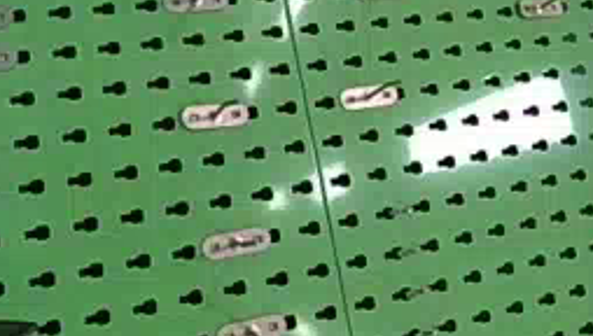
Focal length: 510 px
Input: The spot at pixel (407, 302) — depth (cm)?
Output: about 58.1 cm
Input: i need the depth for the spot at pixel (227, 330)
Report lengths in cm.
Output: about 52.8 cm
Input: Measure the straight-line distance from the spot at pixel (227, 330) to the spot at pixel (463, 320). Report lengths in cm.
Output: about 27.2 cm
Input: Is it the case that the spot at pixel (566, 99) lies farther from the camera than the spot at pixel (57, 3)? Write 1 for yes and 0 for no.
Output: 1
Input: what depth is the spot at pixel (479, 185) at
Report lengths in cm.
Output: about 63.0 cm
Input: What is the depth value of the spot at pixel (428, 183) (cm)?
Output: about 61.2 cm
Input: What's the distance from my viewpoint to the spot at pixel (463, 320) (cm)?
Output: about 59.6 cm
